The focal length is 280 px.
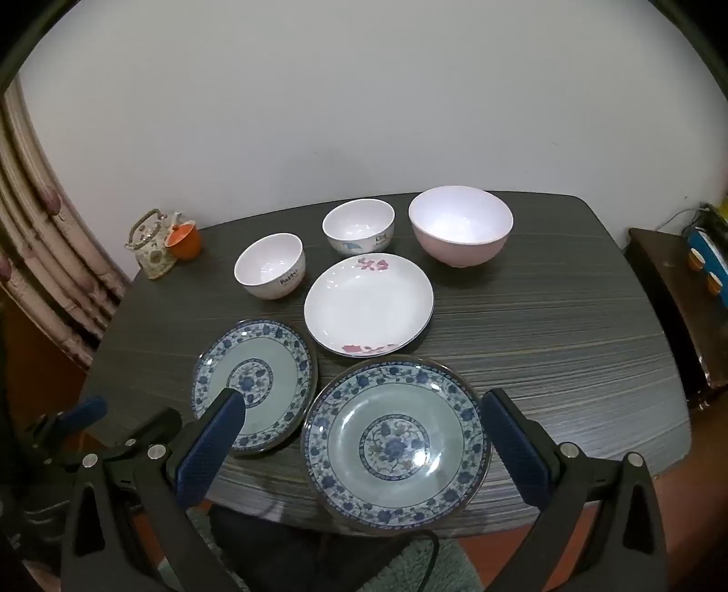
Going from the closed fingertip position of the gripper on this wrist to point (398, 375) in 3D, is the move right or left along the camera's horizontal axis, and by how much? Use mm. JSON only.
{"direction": "right", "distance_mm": 38}

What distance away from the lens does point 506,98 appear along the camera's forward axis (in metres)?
0.368

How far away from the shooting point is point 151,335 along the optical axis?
0.442 meters

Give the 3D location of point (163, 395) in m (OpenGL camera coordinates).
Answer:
(-0.327, -0.141, -0.354)

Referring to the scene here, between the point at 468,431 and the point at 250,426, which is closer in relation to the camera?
the point at 468,431

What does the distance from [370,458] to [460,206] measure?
0.386 metres

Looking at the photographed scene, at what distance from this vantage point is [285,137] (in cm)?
47.8

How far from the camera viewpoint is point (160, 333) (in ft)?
1.441

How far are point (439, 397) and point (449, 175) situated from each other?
17.88 inches

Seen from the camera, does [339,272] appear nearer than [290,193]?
Yes

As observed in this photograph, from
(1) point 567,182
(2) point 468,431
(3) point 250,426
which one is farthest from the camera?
(1) point 567,182

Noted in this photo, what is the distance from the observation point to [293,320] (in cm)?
40.0

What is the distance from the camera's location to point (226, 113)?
0.423 meters

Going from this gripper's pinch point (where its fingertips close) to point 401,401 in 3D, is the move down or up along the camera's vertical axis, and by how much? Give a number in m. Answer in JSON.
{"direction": "down", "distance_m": 0.065}

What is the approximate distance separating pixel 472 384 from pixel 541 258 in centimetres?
26.1

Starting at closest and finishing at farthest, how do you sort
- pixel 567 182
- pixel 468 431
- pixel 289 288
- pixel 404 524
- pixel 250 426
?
pixel 404 524, pixel 468 431, pixel 250 426, pixel 289 288, pixel 567 182

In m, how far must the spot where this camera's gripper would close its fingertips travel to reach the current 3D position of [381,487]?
0.184

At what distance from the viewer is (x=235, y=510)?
0.795 ft

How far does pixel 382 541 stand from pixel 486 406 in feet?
0.745

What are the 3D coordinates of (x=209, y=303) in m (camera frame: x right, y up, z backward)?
(-0.284, 0.010, -0.458)

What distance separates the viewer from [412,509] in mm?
219

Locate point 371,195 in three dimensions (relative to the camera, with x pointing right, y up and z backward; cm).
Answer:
(1.8, 24.8, -57.7)

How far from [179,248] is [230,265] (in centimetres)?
15.6

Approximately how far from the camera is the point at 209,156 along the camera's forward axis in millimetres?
498

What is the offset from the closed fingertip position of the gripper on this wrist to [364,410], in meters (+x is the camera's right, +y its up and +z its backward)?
(-0.001, -0.076, -0.167)

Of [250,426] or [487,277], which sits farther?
[487,277]

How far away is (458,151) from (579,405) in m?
0.496
